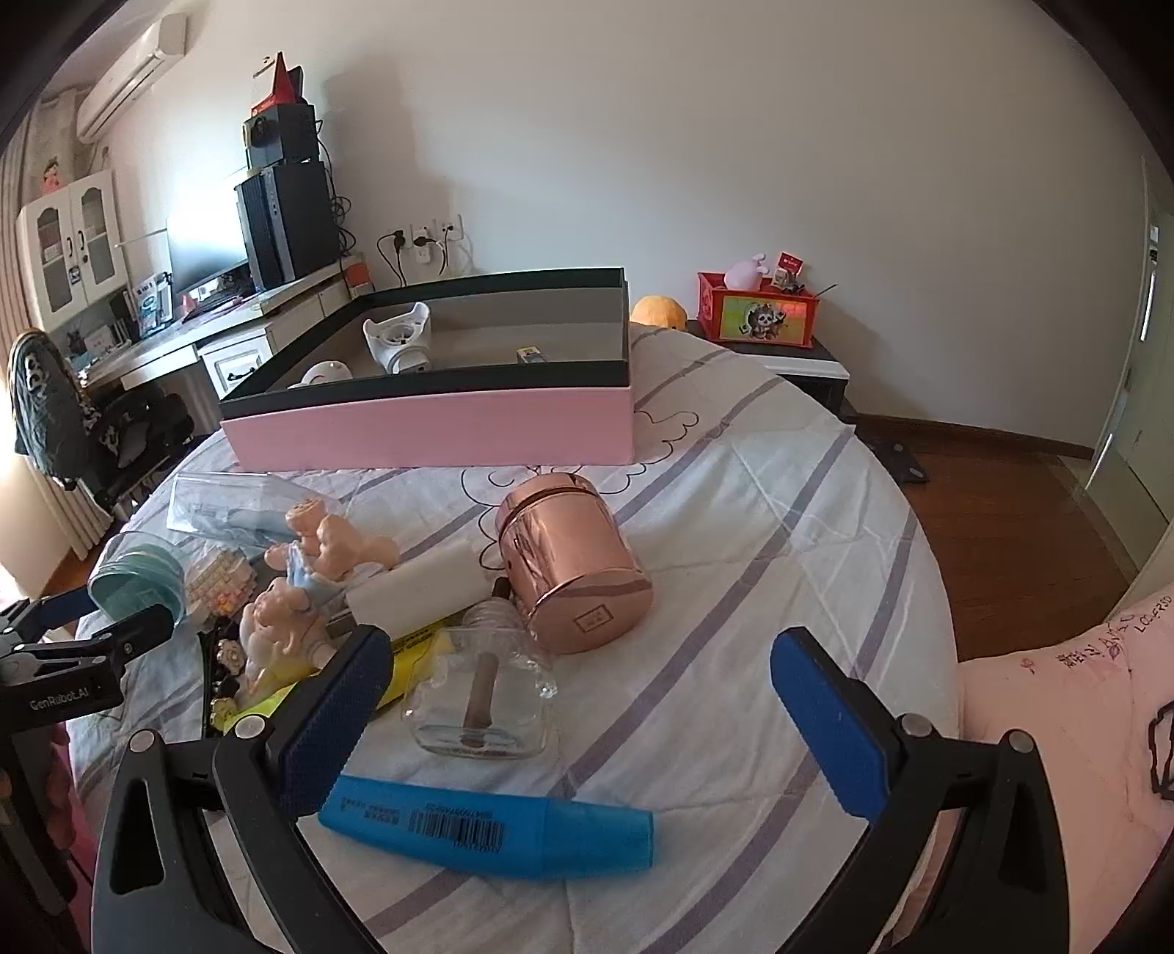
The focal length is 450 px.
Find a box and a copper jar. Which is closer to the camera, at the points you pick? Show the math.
Box: pixel (764, 316), depth ~ 113.1 cm
Copper jar: pixel (580, 588), depth ~ 14.0 cm
Comparison: 14.0 < 113.1
Closer to the camera: copper jar
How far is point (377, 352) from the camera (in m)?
0.322
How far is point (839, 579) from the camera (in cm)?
17.0
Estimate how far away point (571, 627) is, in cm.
14.8
